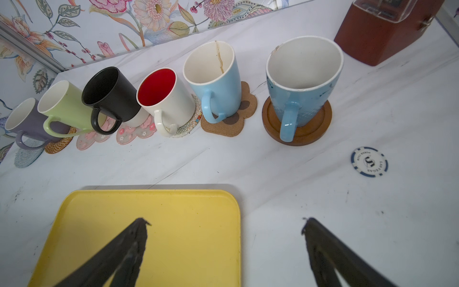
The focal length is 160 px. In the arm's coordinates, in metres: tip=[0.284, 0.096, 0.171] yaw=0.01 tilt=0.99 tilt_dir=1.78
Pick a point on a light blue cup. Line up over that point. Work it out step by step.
Light blue cup: pixel (303, 99)
Where the gripper would land: (254, 227)
Error right in the picture ≈ 0.078 m
Error up in the picture ≈ 0.118 m
Picture right, in the arm's axes = (cos(yaw), sin(yaw)) = (cos(0.01), sin(0.01)) = (1.000, 0.010)
Picture up, in the arm's axes = (-sin(yaw), cos(yaw)) = (-0.010, 1.000)
Move = error right × picture right + error up × picture up = 0.078 × (1.000, 0.010) + 0.118 × (-0.010, 1.000) = (0.077, 0.119) m
Goal = tip + move = (0.284, 0.096) + (0.077, 0.119) = (0.361, 0.215) m
Distance to move = √(0.077² + 0.119²) = 0.142 m
Lined up to begin with (within 0.02 m)? 0.142 ≥ 0.02, so no
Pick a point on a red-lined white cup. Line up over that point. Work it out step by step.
Red-lined white cup: pixel (171, 102)
Where the gripper would land: (254, 227)
Error right in the picture ≈ -0.116 m
Error up in the picture ≈ 0.180 m
Picture right, in the arm's axes = (cos(yaw), sin(yaw)) = (cos(0.01), sin(0.01)) = (1.000, 0.010)
Picture up, in the arm's axes = (-sin(yaw), cos(yaw)) = (-0.010, 1.000)
Move = error right × picture right + error up × picture up = -0.116 × (1.000, 0.010) + 0.180 × (-0.010, 1.000) = (-0.118, 0.179) m
Goal = tip + move = (0.284, 0.096) + (-0.118, 0.179) = (0.166, 0.275) m
Distance to move = √((-0.118)² + 0.179²) = 0.214 m
Lined up to begin with (within 0.02 m)? 0.214 ≥ 0.02, so no
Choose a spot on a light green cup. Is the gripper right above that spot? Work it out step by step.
Light green cup: pixel (67, 106)
Where the gripper would land: (254, 227)
Error right in the picture ≈ -0.369 m
Error up in the picture ≈ 0.217 m
Picture right, in the arm's axes = (cos(yaw), sin(yaw)) = (cos(0.01), sin(0.01)) = (1.000, 0.010)
Picture up, in the arm's axes = (-sin(yaw), cos(yaw)) = (-0.010, 1.000)
Move = error right × picture right + error up × picture up = -0.369 × (1.000, 0.010) + 0.217 × (-0.010, 1.000) = (-0.371, 0.213) m
Goal = tip + move = (0.284, 0.096) + (-0.371, 0.213) = (-0.087, 0.309) m
Distance to move = √((-0.371)² + 0.213²) = 0.428 m
Lined up (within 0.02 m)? 0.428 ≥ 0.02, so no
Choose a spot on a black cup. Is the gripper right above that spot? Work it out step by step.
Black cup: pixel (112, 94)
Where the gripper would land: (254, 227)
Error right in the picture ≈ -0.230 m
Error up in the picture ≈ 0.204 m
Picture right, in the arm's axes = (cos(yaw), sin(yaw)) = (cos(0.01), sin(0.01)) = (1.000, 0.010)
Picture up, in the arm's axes = (-sin(yaw), cos(yaw)) = (-0.010, 1.000)
Move = error right × picture right + error up × picture up = -0.230 × (1.000, 0.010) + 0.204 × (-0.010, 1.000) = (-0.232, 0.202) m
Goal = tip + move = (0.284, 0.096) + (-0.232, 0.202) = (0.052, 0.298) m
Distance to move = √((-0.232)² + 0.202²) = 0.308 m
Lined up (within 0.02 m)? 0.308 ≥ 0.02, so no
